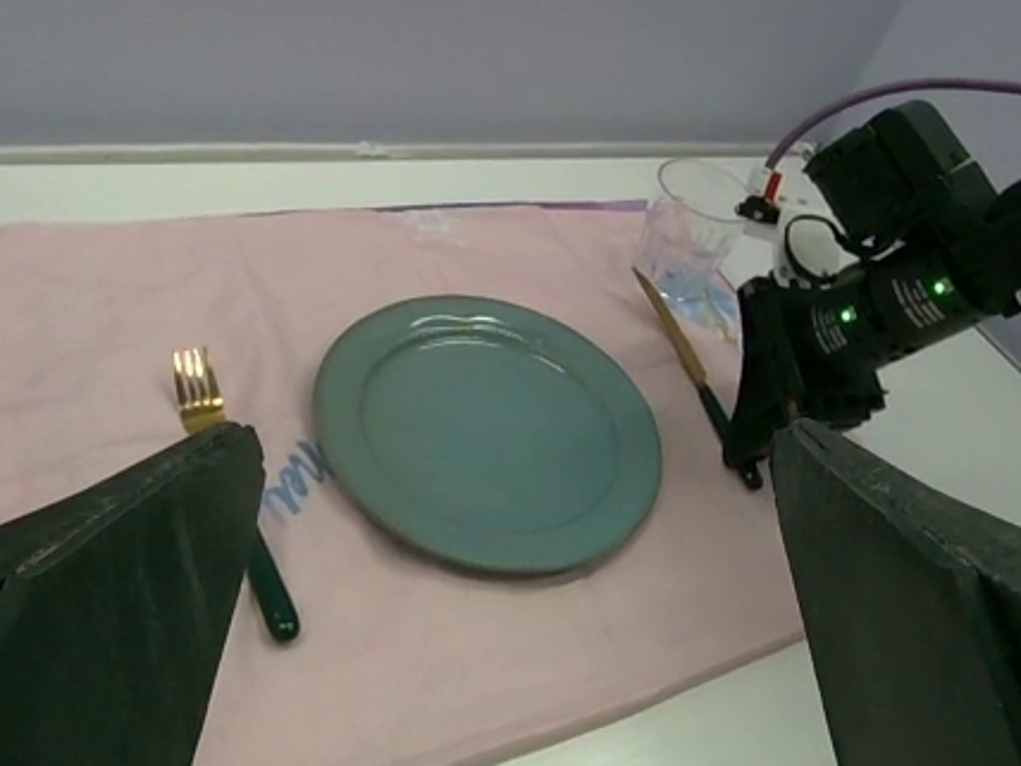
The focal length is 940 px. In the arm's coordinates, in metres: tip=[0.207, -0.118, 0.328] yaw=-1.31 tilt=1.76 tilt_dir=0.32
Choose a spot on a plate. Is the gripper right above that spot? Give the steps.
Plate: pixel (490, 430)
Spot straight below the gripper: below the picture
Offset right in the picture ≈ 0.056 m
Offset up in the picture ≈ 0.306 m
Picture right, in the arm's axes = (cos(yaw), sin(yaw)) = (cos(-1.31), sin(-1.31)) = (0.258, -0.966)
Picture up, in the arm's axes = (-sin(yaw), cos(yaw)) = (0.966, 0.258)
Move = offset right × picture right + offset up × picture up = 0.056 × (0.258, -0.966) + 0.306 × (0.966, 0.258) = (0.310, 0.025) m
New position = tip + move = (0.207, -0.118) + (0.310, 0.025) = (0.517, -0.093) m
Length of the move = √(0.310² + 0.025²) = 0.311 m
Lined up (within 0.02 m)? 0.311 ≥ 0.02, so no
